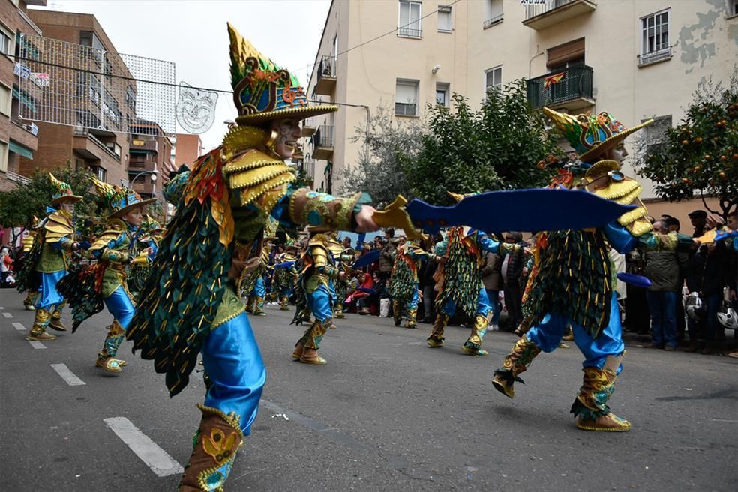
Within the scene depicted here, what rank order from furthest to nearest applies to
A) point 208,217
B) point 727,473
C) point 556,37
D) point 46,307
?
point 556,37, point 46,307, point 727,473, point 208,217

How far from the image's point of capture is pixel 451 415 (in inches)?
201

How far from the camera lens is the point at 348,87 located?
27.6 metres

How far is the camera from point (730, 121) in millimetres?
10414

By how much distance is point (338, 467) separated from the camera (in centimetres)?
375

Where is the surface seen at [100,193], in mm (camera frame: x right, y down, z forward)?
(-3001, -592, 7086)

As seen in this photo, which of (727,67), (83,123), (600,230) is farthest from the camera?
(727,67)

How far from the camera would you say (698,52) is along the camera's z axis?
18641 millimetres

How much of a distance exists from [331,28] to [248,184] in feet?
109

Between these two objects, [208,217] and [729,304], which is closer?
[208,217]

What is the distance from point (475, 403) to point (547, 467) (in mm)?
1722

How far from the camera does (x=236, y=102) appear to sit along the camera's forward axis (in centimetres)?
326

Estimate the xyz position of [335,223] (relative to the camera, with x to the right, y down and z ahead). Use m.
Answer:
(-0.14, -0.10, 2.73)

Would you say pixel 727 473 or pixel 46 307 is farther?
pixel 46 307

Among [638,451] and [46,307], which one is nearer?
[638,451]

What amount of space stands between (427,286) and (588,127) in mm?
10291

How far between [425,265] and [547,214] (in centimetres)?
1239

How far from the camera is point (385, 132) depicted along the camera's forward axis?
24.4m

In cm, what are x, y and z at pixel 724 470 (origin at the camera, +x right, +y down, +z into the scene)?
(214, 135, 381)

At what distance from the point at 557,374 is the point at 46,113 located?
41.6 feet

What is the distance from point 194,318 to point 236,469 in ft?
3.81

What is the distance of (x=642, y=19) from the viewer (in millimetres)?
20266

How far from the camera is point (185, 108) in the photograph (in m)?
12.9
